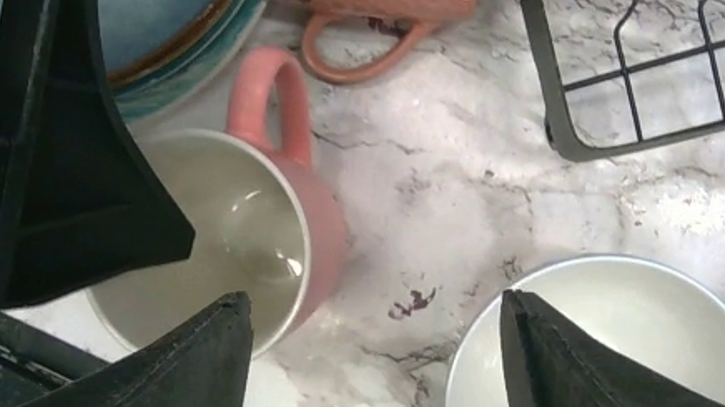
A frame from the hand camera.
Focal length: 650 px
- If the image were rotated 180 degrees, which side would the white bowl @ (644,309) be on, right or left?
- Left.
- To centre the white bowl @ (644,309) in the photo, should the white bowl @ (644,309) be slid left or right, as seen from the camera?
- Left.
